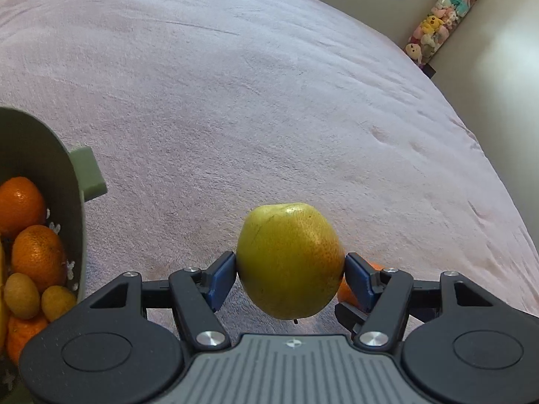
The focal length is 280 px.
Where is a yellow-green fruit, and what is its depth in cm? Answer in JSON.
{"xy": [288, 253], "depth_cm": 12.6}
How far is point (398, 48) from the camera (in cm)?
125.4
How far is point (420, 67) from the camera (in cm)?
205.0
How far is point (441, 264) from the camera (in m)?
0.314
